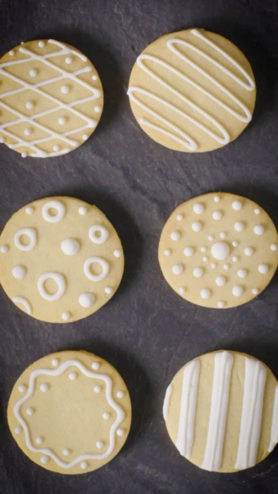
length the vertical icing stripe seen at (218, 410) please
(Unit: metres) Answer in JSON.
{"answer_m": 0.062}
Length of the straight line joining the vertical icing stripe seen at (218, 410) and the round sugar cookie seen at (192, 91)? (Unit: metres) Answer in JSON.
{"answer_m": 0.165}
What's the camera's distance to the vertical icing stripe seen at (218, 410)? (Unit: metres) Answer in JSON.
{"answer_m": 0.382}
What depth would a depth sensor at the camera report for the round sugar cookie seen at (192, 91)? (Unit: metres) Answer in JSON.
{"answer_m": 0.378}
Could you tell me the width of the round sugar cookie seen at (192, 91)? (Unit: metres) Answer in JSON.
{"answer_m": 0.065}
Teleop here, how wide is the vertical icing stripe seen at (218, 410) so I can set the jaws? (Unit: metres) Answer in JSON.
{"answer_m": 0.008}
